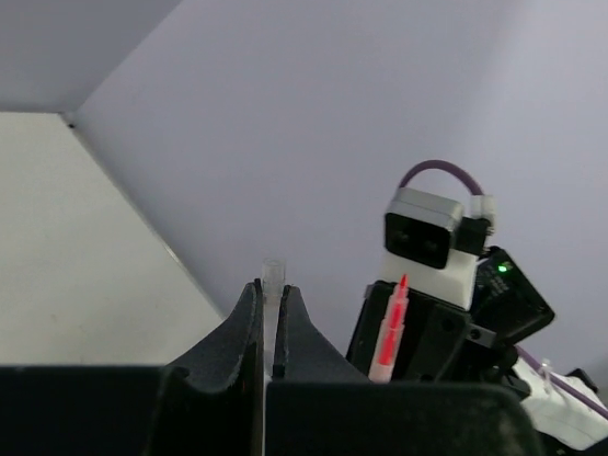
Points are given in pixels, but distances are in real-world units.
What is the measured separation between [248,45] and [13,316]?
53.9 centimetres

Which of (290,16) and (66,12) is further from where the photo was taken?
(290,16)

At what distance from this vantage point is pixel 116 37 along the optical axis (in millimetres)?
691

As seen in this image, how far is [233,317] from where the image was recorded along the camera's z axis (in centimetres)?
10.8

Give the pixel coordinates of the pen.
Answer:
(391, 333)

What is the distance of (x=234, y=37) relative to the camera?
73.1 centimetres

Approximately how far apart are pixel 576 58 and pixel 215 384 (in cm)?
80.4

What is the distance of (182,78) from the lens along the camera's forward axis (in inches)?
29.90

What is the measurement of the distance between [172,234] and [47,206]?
268 millimetres

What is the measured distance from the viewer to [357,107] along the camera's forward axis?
734 mm

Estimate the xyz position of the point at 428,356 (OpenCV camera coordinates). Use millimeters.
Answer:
(71, 73, 242)

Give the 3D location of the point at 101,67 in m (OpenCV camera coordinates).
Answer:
(-0.348, -0.276, 0.732)

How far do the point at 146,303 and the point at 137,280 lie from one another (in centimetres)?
4.1

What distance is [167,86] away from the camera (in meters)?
0.766

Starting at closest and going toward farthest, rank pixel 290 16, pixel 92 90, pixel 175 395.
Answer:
pixel 175 395, pixel 290 16, pixel 92 90

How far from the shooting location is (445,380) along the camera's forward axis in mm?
251

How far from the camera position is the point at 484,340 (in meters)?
0.250

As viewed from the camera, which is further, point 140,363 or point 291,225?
point 291,225

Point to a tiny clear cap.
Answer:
(273, 271)
